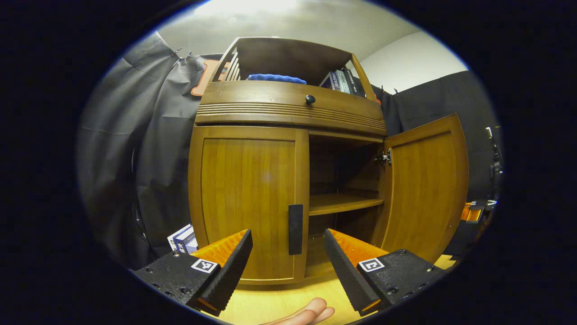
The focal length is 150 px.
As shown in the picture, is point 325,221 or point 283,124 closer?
point 283,124

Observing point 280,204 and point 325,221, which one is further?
point 325,221

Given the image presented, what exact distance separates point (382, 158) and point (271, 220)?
36.1 cm

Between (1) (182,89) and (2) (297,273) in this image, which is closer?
(2) (297,273)

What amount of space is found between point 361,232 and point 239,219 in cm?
44.9

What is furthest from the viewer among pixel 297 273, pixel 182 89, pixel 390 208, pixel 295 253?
pixel 182 89

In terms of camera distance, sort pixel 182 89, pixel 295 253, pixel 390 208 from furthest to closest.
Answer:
1. pixel 182 89
2. pixel 390 208
3. pixel 295 253

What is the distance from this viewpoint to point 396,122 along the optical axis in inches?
35.68

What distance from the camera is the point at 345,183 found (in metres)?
0.583

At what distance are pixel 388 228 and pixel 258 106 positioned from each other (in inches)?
20.54

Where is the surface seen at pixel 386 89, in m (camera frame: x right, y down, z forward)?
(1.174, -1.012, 1.169)

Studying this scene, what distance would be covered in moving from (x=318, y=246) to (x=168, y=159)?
0.761 meters

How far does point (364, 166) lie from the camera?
46.7cm

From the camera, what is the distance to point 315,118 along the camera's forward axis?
315 millimetres

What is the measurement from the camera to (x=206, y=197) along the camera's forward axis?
0.254m

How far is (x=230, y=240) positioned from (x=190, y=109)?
2.232ft

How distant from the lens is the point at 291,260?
0.920 feet

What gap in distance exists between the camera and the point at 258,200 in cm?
27.8

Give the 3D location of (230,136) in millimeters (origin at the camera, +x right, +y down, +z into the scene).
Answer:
(-116, -66, 272)

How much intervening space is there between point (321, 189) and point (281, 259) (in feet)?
1.412

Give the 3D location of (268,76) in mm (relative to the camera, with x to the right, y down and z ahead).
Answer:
(-52, -283, 333)

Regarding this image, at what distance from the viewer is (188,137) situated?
1.714ft

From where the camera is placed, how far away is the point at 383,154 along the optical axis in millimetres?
369
